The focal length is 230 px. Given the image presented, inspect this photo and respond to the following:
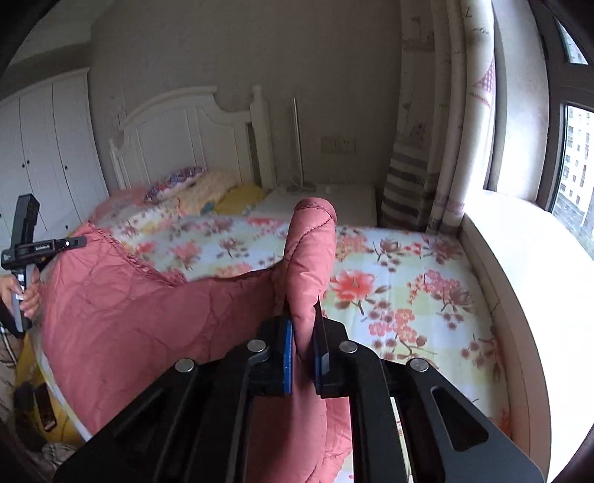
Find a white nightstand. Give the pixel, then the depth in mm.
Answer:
(352, 203), 939 mm

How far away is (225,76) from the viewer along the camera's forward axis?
0.944 metres

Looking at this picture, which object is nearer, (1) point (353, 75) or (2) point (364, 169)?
(1) point (353, 75)

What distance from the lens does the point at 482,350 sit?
219 millimetres

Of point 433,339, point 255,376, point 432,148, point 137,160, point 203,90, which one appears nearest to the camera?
point 255,376

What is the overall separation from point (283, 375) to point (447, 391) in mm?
51

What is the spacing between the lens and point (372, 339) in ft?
0.901

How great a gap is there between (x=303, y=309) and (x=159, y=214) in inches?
27.42

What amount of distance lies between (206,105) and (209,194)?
0.537 m

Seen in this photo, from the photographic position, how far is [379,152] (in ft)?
3.289

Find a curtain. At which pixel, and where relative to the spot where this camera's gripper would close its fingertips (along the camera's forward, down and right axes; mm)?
[445, 148], offset (248, -239, 304)

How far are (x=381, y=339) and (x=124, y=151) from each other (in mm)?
2049

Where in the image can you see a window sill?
(519, 260)

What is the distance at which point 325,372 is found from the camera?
0.066 m

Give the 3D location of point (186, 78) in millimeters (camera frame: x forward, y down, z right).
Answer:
(975, -994, -672)

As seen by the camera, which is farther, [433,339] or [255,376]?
[433,339]

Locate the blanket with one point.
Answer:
(148, 312)

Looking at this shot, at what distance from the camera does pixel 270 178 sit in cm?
120.0

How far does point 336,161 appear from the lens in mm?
1086

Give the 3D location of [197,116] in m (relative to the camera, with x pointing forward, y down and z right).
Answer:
(1.089, -0.750, -0.589)

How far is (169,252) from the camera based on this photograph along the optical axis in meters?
0.486
